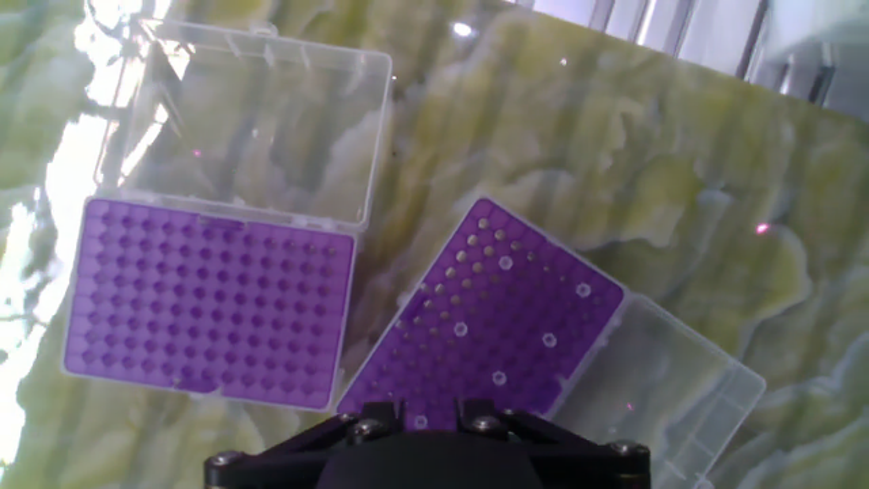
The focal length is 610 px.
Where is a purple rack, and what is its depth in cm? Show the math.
Position in the image: (209, 314)
Edges: (75, 285), (344, 324)
Size in the image = √((344 - 75)² + (324 - 285)²) = 272 px
Actual size ≈ 11.9 cm
Distance from the camera = focal length × actual size / size in the image = 610 × 11.9 / 272 = 26.7 cm
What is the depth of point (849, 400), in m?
0.321
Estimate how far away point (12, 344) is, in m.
0.317
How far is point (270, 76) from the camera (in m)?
0.315
